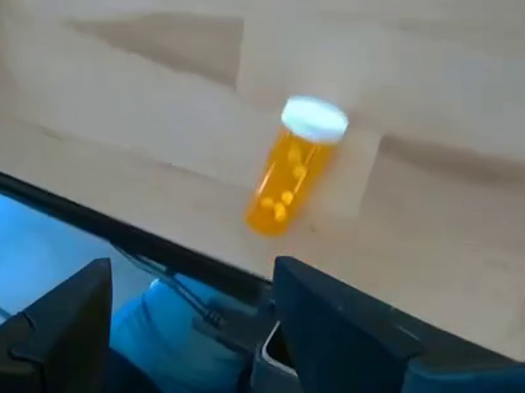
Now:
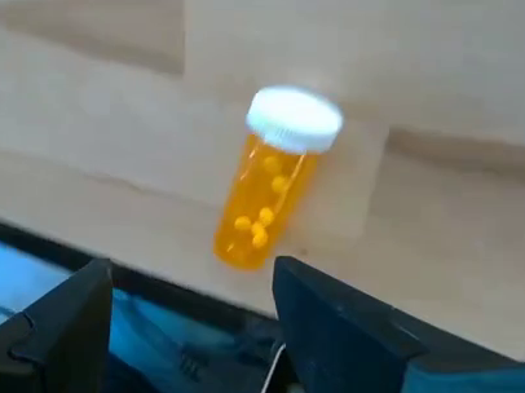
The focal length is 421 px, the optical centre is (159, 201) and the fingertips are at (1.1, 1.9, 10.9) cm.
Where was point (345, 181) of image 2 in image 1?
[347, 173]
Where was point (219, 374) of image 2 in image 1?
[236, 325]
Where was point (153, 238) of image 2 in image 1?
[193, 216]
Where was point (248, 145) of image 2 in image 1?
[278, 139]
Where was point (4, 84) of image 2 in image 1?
[88, 84]
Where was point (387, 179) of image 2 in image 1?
[379, 173]
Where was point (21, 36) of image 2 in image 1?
[110, 48]
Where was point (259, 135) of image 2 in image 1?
[288, 130]
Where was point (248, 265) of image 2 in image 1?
[271, 234]
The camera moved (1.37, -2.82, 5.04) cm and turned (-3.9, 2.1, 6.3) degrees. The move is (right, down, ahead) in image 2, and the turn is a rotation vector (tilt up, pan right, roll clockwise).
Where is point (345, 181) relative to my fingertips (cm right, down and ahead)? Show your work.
Same point in image 1: (347, 173)
Lens distortion: small
Corrected for the turn = (347, 173) rotated by (3.9, -2.1, -6.3) degrees = (325, 125)
Parallax in y = 125 − 181 = -56 px
Pixels from centre = 125 − 201 = -76 px
Depth = (focal length × move down − pixels from centre × move ahead) ÷ parallax = (421 × (-2.82) − (-76) × 5.04) ÷ (-56) = (-1187.22 − (-383.04)) ÷ (-56) = -804.18 ÷ (-56) = 14.4 cm
Right of the camera = (x − centre x) × depth ÷ focal length = (345 − 159) × 14.4 ÷ 421 = 6.4 cm
Down from the camera = (y − centre y) × depth ÷ focal length = (181 − 201) × 14.4 ÷ 421 = -0.7 cm
Offset = (right, down, depth) − fingertips = (6.4, -0.7, 14.4) − (1.1, 1.9, 10.9) = (5.3, -2.6, 3.5) cm
Between the fingers? no
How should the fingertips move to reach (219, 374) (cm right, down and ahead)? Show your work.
Same point in image 1: (236, 325)
Lens distortion: small
Corrected for the turn = (236, 325) rotated by (3.9, -2.1, -6.3) degrees = (230, 286)
Parallax in y = 286 − 374 = -88 px
Pixels from centre = 286 − 201 = 85 px
Depth = (focal length × move down − pixels from centre × move ahead) ÷ parallax = (421 × (-2.82) − 85 × 5.04) ÷ (-88) = (-1187.22 − 428.4) ÷ (-88) = -1615.62 ÷ (-88) = 18.4 cm
Right of the camera = (x − centre x) × depth ÷ focal length = (219 − 159) × 18.4 ÷ 421 = 2.6 cm
Down from the camera = (y − centre y) × depth ÷ focal length = (374 − 201) × 18.4 ÷ 421 = 7.6 cm
Offset = (right, down, depth) − fingertips = (2.6, 7.6, 18.4) − (1.1, 1.9, 10.9) = (1.5, 5.7, 7.5) cm
Between the fingers? no
